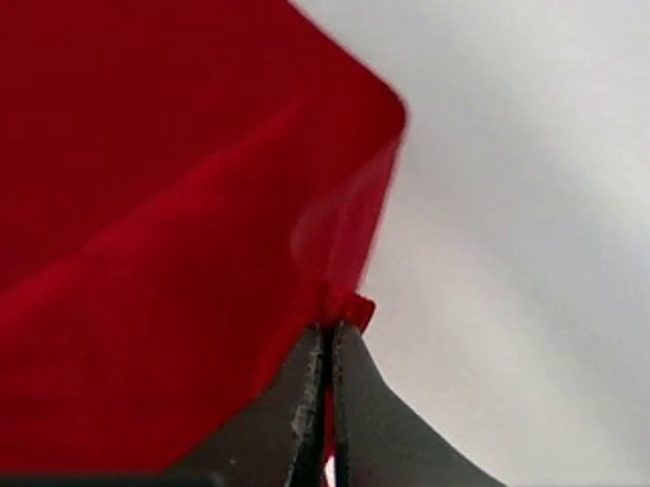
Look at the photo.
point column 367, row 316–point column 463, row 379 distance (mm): 47
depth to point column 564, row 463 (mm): 316
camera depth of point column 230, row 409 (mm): 283
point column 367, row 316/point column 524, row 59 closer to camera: point column 367, row 316
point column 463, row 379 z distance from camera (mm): 314
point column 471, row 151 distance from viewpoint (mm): 338
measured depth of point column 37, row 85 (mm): 298
